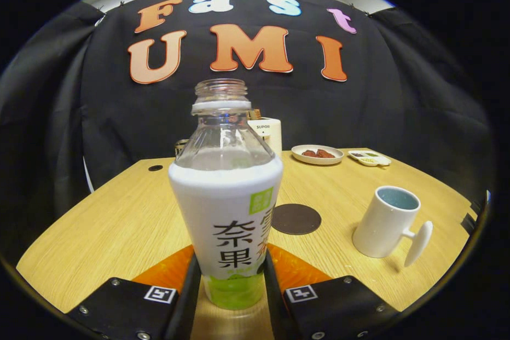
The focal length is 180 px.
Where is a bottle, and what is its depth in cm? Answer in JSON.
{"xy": [226, 168], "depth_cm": 7.5}
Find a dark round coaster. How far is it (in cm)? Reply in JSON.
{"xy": [295, 217], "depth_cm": 26.5}
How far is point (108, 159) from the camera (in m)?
0.721
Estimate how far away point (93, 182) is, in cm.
74.0
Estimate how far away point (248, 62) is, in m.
0.569
